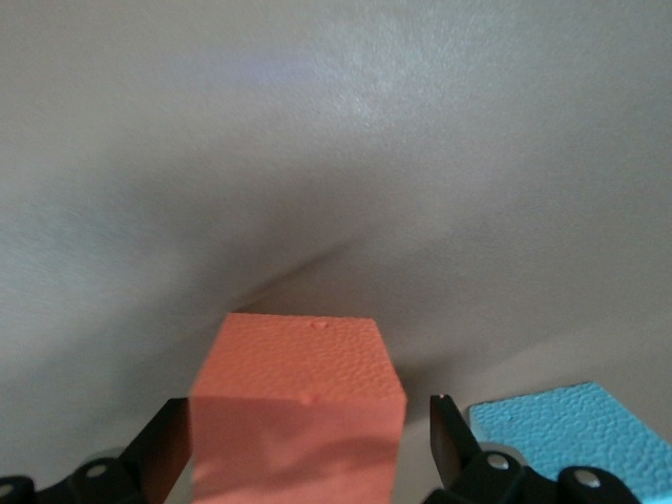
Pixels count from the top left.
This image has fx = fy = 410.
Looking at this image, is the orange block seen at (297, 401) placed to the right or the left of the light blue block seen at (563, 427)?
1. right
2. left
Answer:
2. left
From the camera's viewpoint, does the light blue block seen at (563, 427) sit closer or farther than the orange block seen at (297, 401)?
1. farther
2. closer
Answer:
1. farther
